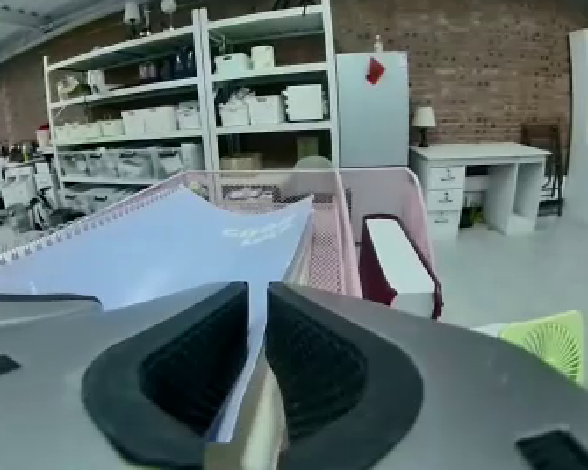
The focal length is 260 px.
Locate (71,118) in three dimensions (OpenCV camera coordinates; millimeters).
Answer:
(-2770, -1279, 2367)

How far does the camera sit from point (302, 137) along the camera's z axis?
206.6cm

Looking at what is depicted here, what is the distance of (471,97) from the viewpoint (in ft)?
6.820

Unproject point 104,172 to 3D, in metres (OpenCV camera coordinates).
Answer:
(-1.845, -0.512, 2.151)

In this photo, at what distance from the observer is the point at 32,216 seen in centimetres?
225.8

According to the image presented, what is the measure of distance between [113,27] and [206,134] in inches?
81.74

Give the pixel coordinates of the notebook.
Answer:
[155, 249]

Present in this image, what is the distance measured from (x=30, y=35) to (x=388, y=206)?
495.4 centimetres

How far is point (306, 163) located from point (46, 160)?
334.6 cm

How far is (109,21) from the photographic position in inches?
75.99

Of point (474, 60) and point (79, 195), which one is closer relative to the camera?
point (474, 60)

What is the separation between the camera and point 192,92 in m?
2.146

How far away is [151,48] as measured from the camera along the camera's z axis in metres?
1.730

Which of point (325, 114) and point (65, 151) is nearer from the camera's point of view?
point (325, 114)

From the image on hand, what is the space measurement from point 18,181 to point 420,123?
462.6 cm

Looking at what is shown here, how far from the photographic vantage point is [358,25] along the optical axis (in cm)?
187.1

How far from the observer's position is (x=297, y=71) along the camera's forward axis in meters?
1.615
